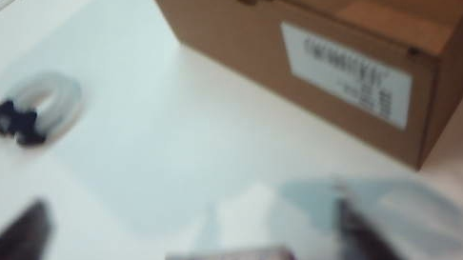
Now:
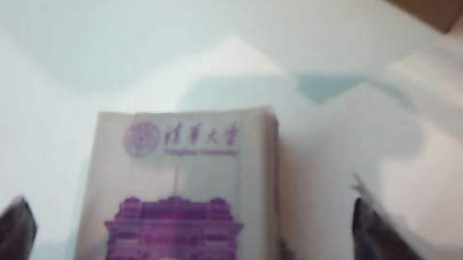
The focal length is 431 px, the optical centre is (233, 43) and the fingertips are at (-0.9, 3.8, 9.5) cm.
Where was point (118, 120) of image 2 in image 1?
out of view
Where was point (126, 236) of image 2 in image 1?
out of view
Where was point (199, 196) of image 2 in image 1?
out of view
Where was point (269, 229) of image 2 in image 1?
out of view
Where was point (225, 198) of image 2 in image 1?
out of view
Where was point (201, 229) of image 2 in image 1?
out of view
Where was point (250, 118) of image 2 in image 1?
[271, 255]
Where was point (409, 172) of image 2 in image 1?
out of view
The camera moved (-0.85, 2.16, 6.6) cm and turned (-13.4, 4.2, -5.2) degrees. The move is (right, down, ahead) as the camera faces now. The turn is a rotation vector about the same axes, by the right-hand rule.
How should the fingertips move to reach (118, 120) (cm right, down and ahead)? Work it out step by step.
In image 1: out of view, so can't triangulate
Depth ≈ 12.4 cm
Right of the camera = (x - centre x) * depth / focal length = (118 - 233) * 12.4 / 431 = -3.3 cm
Down from the camera = (y - centre y) * depth / focal length = (120 - 43) * 12.4 / 431 = 2.2 cm
From the fingertips = (right, down, depth) - fingertips = (-3.3, 2.2, 12.4) - (-0.9, 3.8, 9.5) = (-2.4, -1.6, 2.9) cm
If I closed now, would that point be between the fingertips? no
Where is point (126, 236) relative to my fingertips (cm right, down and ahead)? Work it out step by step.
In image 1: out of view, so can't triangulate
Depth ≈ 10.8 cm
Right of the camera = (x - centre x) * depth / focal length = (126 - 233) * 10.8 / 431 = -2.7 cm
Down from the camera = (y - centre y) * depth / focal length = (236 - 43) * 10.8 / 431 = 4.8 cm
From the fingertips = (right, down, depth) - fingertips = (-2.7, 4.8, 10.8) - (-0.9, 3.8, 9.5) = (-1.8, 1.0, 1.3) cm
If I closed now, would that point be between the fingertips? maybe
